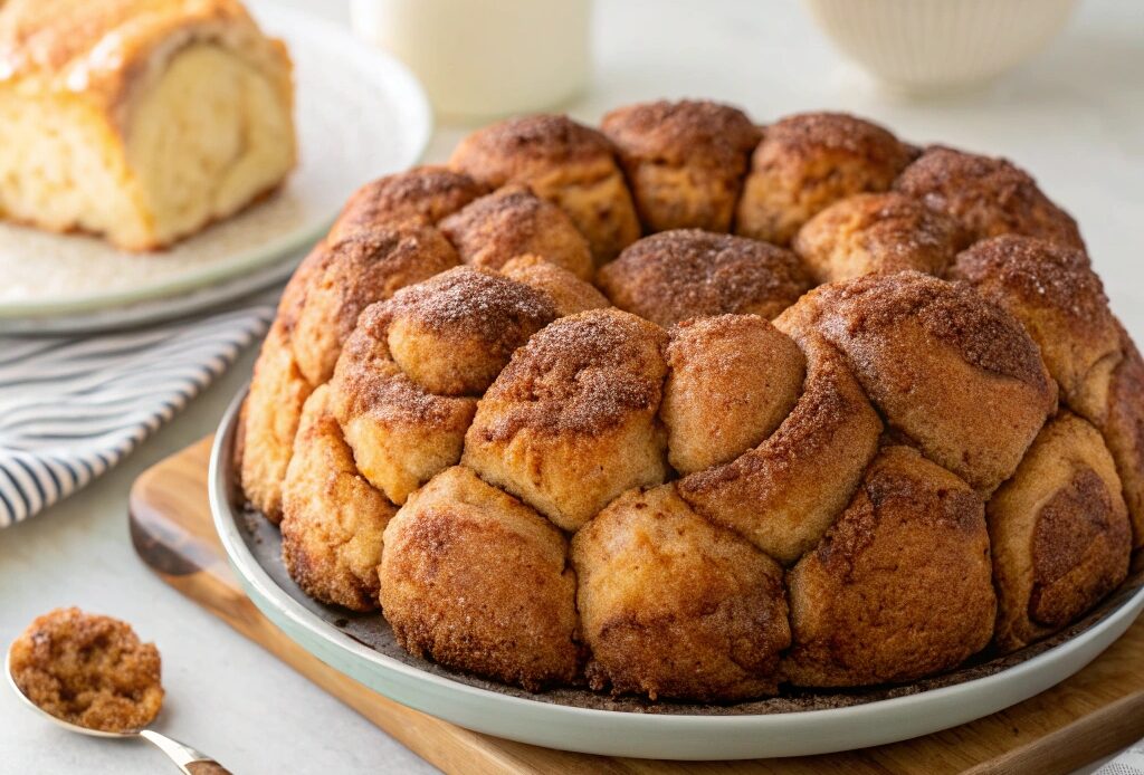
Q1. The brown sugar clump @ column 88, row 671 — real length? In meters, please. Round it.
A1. 0.04 m

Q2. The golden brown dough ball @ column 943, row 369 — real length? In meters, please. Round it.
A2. 0.06 m

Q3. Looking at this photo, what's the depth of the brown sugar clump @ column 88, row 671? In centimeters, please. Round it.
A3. 55 cm

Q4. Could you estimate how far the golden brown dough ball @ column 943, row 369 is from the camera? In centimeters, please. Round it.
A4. 49 cm

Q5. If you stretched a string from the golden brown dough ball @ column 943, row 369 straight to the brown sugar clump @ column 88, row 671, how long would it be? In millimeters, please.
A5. 228 mm

